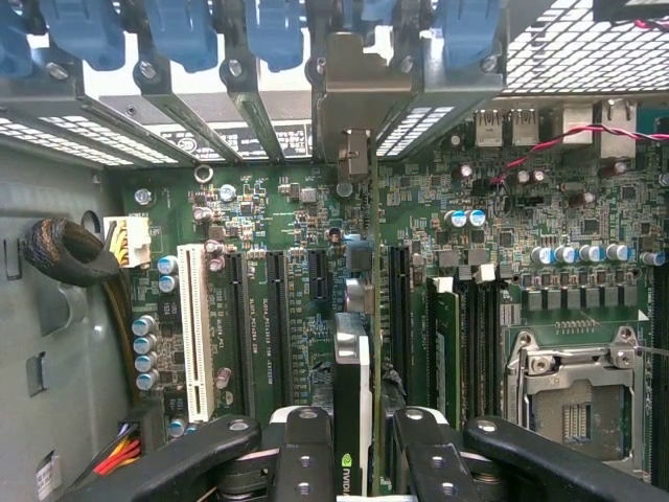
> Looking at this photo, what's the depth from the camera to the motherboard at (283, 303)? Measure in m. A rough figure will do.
0.21
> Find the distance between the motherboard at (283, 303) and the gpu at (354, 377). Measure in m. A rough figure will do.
0.09
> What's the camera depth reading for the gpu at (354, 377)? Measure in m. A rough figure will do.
0.13
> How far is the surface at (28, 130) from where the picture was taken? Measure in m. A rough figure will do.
0.12
